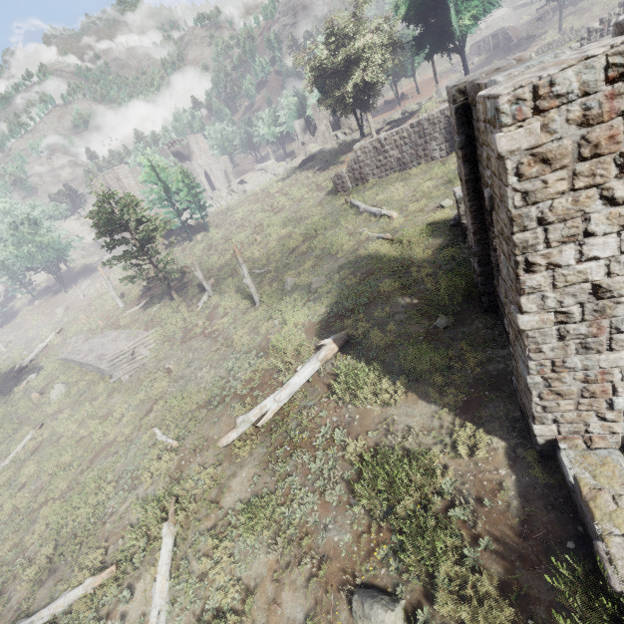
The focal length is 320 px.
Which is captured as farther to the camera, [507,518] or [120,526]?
[120,526]

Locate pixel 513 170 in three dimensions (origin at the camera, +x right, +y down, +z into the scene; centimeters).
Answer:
(243, -170, 385)

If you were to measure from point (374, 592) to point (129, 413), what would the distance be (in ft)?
48.0

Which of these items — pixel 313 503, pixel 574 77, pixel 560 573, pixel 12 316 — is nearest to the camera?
pixel 574 77

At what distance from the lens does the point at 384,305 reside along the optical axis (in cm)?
1219

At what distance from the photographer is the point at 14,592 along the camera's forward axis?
10.1 meters

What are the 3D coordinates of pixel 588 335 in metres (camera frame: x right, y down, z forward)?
(4.15, 0.35, 4.80)

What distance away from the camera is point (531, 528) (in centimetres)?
580

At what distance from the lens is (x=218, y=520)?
8623 mm

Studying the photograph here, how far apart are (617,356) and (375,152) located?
22.4m

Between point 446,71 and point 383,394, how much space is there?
69.5m

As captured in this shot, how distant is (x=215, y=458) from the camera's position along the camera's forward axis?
1025cm

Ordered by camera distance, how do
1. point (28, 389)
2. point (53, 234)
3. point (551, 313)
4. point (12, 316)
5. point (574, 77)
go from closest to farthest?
point (574, 77)
point (551, 313)
point (28, 389)
point (53, 234)
point (12, 316)

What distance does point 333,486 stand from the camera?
8005 mm

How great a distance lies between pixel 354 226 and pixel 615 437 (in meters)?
17.0

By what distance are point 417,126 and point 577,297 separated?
826 inches

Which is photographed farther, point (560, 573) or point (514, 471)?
point (514, 471)

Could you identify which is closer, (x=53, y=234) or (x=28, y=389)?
(x=28, y=389)

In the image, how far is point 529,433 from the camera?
684 cm

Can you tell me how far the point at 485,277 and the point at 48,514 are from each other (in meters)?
18.4

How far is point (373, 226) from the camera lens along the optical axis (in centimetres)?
1864

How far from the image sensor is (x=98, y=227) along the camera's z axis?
854 inches

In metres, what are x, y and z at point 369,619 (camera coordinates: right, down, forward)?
(0.98, 5.28, 5.52)
